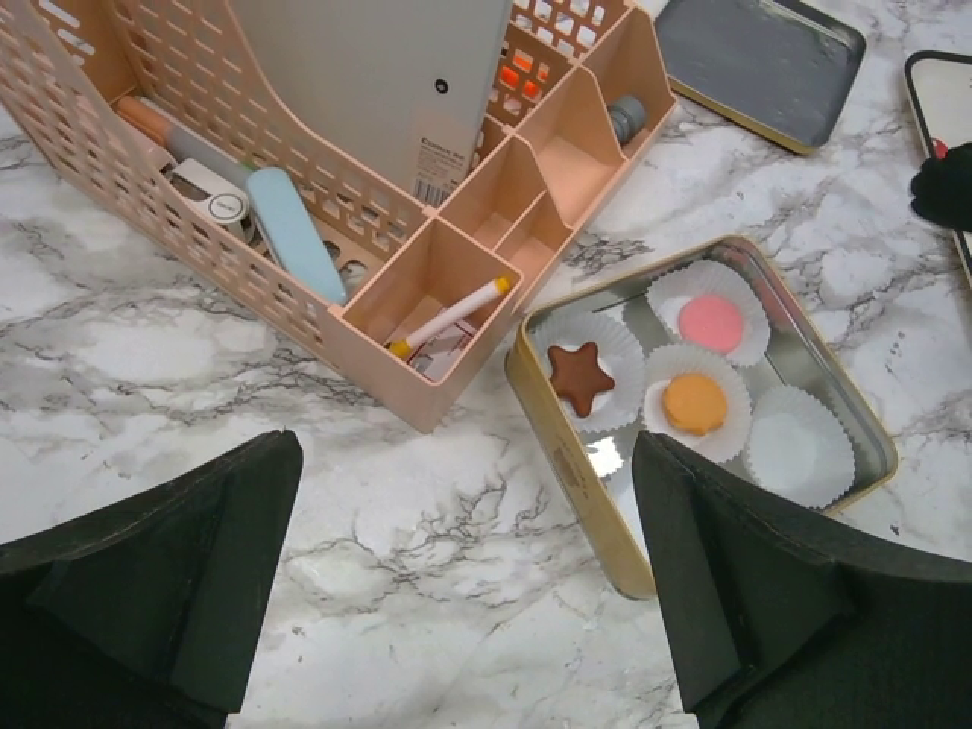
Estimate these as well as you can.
Moving sideways, through which edge could the gold tin located at (798, 357) leave the frame after the shorter trip: left or right? Format: JSON
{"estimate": "right"}
If the frame stays fixed, which way must the picture move to put the white paper cup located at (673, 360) in the centre, right or left? Format: JSON
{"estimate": "left"}
